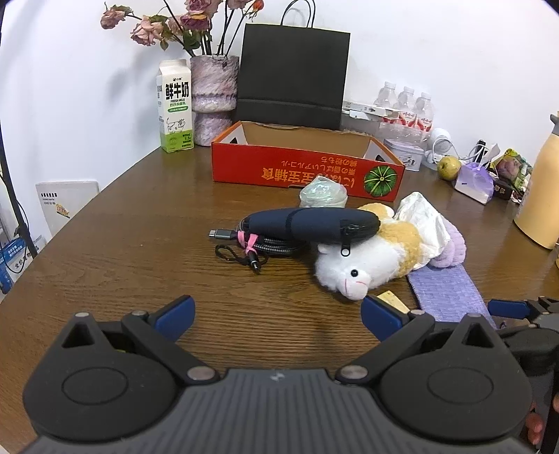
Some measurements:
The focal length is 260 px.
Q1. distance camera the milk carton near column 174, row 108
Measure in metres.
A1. 0.534 m.

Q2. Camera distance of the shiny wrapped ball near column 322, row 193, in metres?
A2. 0.315 m.

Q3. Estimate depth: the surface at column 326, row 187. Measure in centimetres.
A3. 32.2 cm.

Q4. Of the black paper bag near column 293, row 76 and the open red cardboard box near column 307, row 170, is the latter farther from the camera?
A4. No.

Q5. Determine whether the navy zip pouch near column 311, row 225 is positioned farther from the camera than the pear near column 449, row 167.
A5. No.

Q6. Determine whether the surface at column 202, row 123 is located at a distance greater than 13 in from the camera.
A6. Yes.

